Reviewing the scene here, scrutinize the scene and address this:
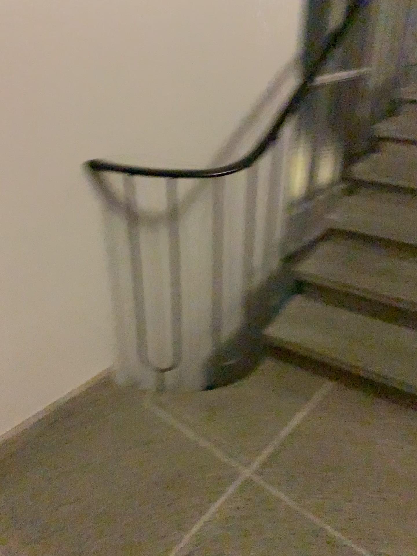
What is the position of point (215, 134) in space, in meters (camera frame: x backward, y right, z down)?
(-2.00, 0.03, -0.60)

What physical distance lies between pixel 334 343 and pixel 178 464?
81cm

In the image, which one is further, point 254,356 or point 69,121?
point 254,356

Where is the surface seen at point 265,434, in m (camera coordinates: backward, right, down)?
(-1.68, 0.21, 0.59)

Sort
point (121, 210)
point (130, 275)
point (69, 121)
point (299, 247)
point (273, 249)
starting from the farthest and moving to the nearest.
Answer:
1. point (273, 249)
2. point (299, 247)
3. point (130, 275)
4. point (121, 210)
5. point (69, 121)

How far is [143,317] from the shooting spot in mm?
2008

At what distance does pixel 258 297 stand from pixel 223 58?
1397 millimetres

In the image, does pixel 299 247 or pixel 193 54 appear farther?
pixel 299 247

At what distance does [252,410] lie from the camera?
1.78 meters

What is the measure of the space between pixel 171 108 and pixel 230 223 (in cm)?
72

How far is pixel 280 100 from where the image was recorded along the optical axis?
2.37 m

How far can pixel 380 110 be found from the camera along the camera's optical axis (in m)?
2.88

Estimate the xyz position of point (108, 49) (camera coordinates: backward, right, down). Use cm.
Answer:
(-145, -31, -69)

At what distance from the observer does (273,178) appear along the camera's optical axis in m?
2.53

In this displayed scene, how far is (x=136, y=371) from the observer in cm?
209

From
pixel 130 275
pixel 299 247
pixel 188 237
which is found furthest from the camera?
pixel 299 247

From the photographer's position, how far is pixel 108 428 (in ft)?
5.58

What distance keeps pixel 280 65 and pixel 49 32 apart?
1.29 meters

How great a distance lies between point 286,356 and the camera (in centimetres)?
204

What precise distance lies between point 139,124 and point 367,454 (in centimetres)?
141

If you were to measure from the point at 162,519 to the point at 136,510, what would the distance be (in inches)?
3.4

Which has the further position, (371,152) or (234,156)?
(371,152)

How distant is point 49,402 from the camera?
1.72 metres
